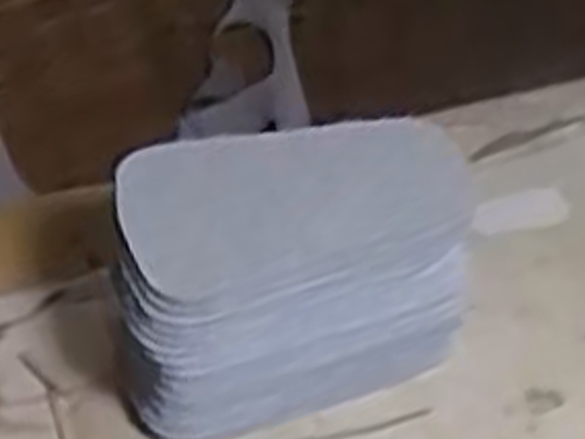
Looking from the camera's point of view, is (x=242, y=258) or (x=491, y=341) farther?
(x=491, y=341)

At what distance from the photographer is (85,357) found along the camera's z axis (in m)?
0.465

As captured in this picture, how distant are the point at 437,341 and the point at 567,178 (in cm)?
10.6

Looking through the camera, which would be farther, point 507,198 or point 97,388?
point 507,198

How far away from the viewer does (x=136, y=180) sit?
426 mm

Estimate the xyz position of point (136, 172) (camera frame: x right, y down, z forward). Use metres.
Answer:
(-0.048, -0.014, 0.427)

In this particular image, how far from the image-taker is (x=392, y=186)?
0.411 m

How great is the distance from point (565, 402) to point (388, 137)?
0.324ft

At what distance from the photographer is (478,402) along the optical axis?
0.432 meters

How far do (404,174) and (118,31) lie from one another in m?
0.945

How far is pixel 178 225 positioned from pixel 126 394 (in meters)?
0.071

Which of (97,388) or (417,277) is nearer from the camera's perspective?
(417,277)

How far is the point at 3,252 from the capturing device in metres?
0.517

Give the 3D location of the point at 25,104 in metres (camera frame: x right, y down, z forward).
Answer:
(-0.253, -0.109, 1.325)

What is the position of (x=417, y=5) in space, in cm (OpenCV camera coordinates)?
(11.4, -19.5, 128.1)

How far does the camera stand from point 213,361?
0.401m

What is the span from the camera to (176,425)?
16.46 inches

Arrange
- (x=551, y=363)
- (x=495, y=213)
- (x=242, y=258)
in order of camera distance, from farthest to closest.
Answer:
(x=495, y=213)
(x=551, y=363)
(x=242, y=258)

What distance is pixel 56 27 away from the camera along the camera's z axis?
4.275ft

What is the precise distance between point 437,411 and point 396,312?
0.037m

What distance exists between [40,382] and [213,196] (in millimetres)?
92

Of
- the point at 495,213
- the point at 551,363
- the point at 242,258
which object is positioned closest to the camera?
the point at 242,258

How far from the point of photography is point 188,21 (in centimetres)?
132.4
